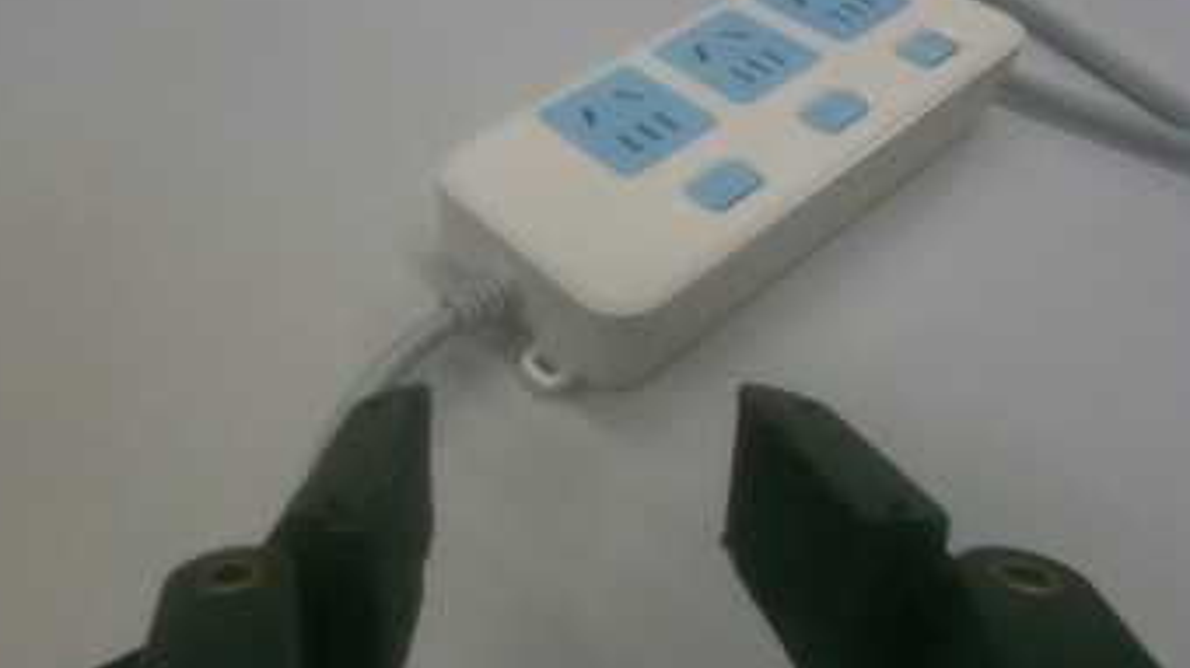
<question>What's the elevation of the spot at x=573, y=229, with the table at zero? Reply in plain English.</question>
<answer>Relative to the table, the height of the spot at x=573, y=229 is 2.9 centimeters.</answer>
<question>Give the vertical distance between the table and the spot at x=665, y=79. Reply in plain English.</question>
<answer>Measured up from the table, the spot at x=665, y=79 is at 2.9 centimeters.</answer>
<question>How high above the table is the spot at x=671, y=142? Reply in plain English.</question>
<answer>Measured up from the table, the spot at x=671, y=142 is at 2.9 centimeters.</answer>
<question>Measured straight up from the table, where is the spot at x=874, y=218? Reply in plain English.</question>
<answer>Measured up from the table, the spot at x=874, y=218 is at 0.0 centimeters.</answer>
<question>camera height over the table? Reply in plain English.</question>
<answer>The camera is 15.2 centimeters above the table.</answer>
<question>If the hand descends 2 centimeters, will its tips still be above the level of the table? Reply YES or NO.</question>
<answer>YES</answer>
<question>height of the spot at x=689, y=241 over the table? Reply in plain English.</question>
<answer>Relative to the table, the height of the spot at x=689, y=241 is 2.9 centimeters.</answer>
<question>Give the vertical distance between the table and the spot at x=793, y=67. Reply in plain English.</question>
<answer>The spot at x=793, y=67 is 2.9 centimeters above the table.</answer>
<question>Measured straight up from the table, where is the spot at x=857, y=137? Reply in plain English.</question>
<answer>The spot at x=857, y=137 is 2.9 centimeters above the table.</answer>
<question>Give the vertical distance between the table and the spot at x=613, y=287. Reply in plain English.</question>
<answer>Relative to the table, the height of the spot at x=613, y=287 is 2.9 centimeters.</answer>
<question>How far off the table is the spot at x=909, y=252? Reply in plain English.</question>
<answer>Measured up from the table, the spot at x=909, y=252 is at 0.0 centimeters.</answer>
